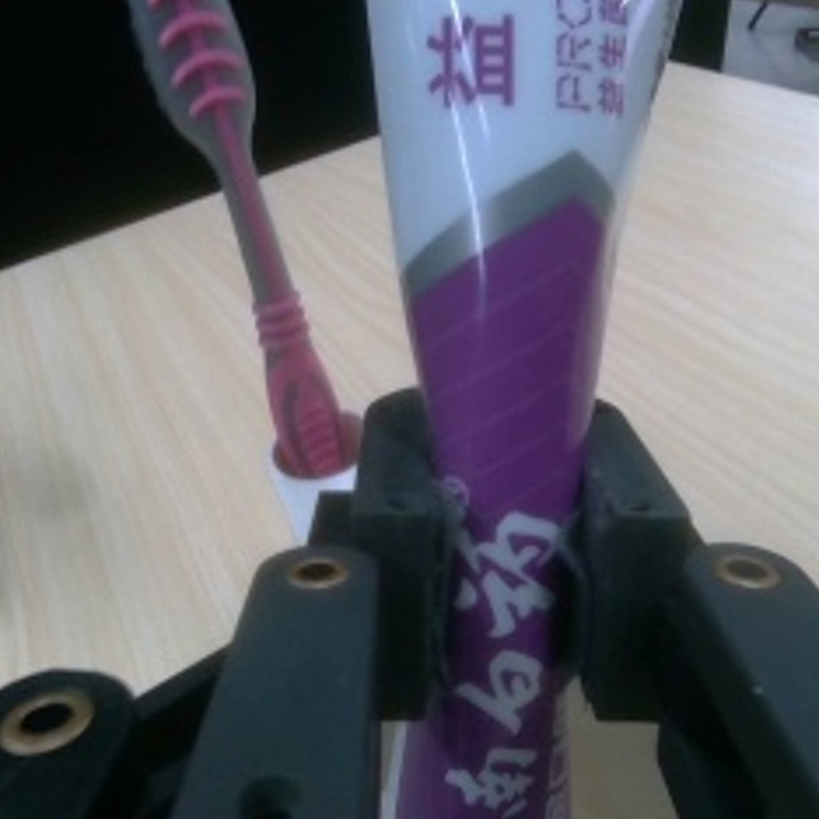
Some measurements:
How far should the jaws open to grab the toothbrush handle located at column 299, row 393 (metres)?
About 0.011 metres.
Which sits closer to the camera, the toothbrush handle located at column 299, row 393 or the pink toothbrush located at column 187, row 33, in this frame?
The pink toothbrush.
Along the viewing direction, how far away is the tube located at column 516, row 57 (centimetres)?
About 7.2 centimetres.
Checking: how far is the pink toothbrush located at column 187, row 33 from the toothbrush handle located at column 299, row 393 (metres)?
About 0.056 metres.
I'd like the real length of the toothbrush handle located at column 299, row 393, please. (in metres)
About 0.028 metres.
